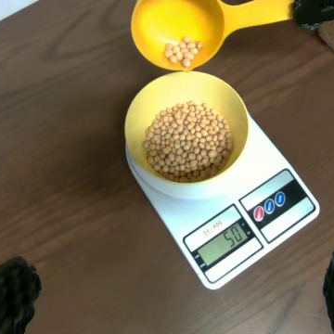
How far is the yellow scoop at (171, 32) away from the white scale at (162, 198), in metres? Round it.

Looks like 0.17 metres.

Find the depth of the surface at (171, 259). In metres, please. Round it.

0.33 metres from the camera.

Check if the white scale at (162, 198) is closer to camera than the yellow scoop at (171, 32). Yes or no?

no

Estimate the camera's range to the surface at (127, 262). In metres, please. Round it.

0.33 metres or so.

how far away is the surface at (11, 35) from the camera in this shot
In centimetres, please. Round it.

I'd estimate 45 centimetres.

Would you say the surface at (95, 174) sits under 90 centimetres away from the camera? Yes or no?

yes

